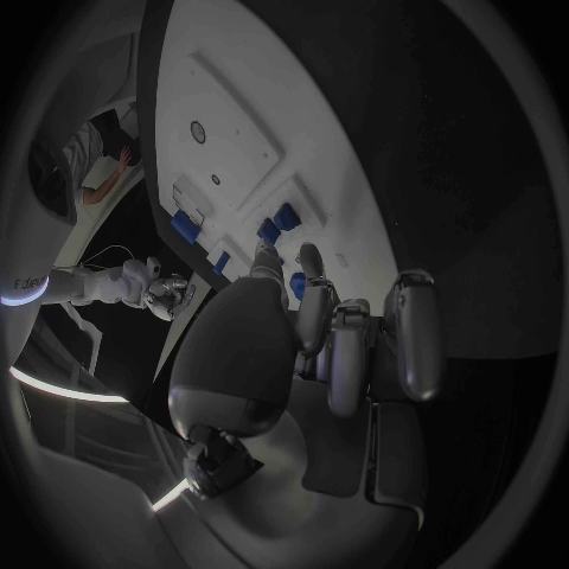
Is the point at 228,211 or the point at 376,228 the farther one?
the point at 228,211

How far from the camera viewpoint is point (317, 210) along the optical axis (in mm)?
146

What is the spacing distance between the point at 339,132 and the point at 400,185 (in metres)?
0.057

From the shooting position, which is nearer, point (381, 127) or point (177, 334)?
point (381, 127)

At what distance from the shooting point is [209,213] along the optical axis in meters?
0.227

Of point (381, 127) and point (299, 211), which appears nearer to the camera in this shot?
point (381, 127)

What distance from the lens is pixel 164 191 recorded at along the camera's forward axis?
0.855 ft

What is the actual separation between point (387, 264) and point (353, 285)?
6.0cm

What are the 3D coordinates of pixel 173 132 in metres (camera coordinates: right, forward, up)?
(-0.140, 0.134, 0.152)

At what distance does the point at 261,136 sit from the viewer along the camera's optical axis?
108mm

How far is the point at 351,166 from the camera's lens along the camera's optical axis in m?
0.105

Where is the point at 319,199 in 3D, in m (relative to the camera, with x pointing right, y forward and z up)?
(0.029, 0.141, 0.064)

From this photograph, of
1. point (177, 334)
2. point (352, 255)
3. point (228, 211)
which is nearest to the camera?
point (352, 255)

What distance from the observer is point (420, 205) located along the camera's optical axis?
0.322 ft

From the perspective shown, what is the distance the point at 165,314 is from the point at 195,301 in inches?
49.69

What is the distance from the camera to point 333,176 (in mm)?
118

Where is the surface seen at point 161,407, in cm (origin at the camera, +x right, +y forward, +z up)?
(-112.1, 101.9, -86.6)

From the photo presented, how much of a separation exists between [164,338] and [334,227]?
1.684 m

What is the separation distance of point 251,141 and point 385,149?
10.6cm

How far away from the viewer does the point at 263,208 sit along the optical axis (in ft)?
0.557

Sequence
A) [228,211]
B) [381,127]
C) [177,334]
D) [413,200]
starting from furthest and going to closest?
[177,334]
[228,211]
[413,200]
[381,127]

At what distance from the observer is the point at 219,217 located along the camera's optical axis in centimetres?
24.1

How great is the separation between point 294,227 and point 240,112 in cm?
9.9
